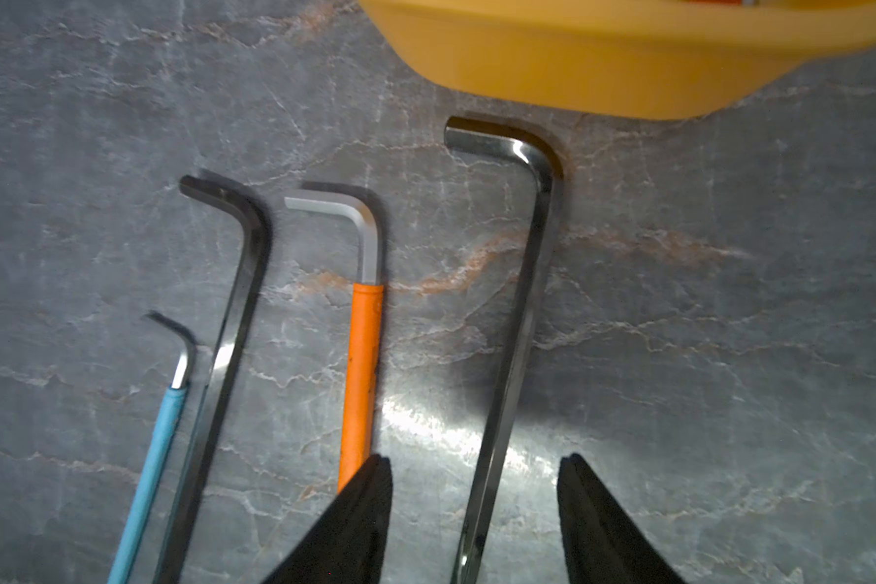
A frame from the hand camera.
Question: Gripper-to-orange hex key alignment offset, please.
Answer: left by 59 mm, up by 59 mm

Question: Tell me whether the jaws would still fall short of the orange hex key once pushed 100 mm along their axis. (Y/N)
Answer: N

